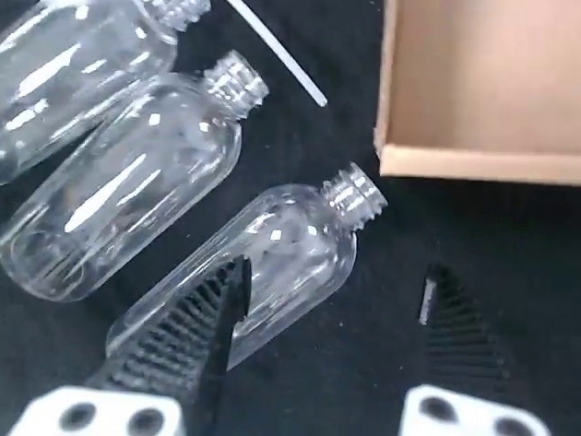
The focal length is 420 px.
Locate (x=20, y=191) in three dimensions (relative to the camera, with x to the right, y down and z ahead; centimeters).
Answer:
(-12.2, -1.2, 19.0)

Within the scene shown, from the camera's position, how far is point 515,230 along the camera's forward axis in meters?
0.150

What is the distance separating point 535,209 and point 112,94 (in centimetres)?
15.4

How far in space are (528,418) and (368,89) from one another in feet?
0.371

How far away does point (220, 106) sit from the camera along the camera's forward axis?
0.142 metres

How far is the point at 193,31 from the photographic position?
160mm

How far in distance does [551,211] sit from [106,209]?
15.8 centimetres

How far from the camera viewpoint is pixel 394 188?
0.156 m

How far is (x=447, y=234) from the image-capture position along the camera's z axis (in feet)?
0.508

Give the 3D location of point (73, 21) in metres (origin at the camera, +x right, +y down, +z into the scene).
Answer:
(-0.073, -0.066, 0.140)

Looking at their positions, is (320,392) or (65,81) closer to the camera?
(65,81)

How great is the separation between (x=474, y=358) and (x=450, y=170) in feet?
0.138

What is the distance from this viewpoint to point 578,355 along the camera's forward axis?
0.502 ft

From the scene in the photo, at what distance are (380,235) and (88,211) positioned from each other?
109 millimetres

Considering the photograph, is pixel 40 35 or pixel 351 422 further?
pixel 351 422

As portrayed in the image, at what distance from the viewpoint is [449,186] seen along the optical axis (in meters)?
0.151

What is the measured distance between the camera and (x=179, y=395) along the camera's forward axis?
3.20 inches

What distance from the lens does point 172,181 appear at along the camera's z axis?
152mm

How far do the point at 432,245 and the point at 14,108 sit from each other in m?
0.159

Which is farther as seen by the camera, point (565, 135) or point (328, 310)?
point (328, 310)

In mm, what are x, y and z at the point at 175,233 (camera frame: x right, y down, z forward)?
(-49, 7, 179)
